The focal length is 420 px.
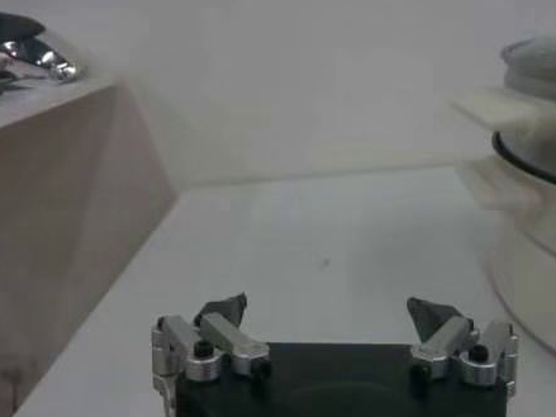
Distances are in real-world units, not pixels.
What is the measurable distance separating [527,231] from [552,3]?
0.446 metres

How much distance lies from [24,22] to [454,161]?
0.682m

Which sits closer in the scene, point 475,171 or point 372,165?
point 475,171

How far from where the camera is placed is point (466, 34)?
587 mm

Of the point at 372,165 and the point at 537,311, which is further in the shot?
the point at 372,165

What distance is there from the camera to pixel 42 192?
2.624 ft

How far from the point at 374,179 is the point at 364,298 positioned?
0.292 m

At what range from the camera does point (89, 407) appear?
1.159 ft

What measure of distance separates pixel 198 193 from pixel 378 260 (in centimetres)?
36.2

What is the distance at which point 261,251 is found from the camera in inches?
20.36

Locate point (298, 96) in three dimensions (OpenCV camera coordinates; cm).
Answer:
(3.4, -17.8, 66.2)

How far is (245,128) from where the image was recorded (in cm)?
69.7

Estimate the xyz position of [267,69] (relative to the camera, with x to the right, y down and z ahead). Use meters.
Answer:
(-0.015, -0.217, 0.649)

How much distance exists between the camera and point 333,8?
59.7 centimetres

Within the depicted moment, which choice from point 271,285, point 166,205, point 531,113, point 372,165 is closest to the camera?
point 531,113

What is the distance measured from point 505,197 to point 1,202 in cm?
86.3

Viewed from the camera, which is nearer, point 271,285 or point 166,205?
point 271,285

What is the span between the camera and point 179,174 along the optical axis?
29.55 inches

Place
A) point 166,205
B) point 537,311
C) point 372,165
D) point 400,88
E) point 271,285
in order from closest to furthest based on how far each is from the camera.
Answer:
point 537,311, point 271,285, point 400,88, point 372,165, point 166,205

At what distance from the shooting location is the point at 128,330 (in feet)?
1.411

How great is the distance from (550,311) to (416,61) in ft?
1.428

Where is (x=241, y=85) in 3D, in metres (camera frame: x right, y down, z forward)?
(-0.057, -0.195, 0.665)

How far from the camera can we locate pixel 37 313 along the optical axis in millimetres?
941
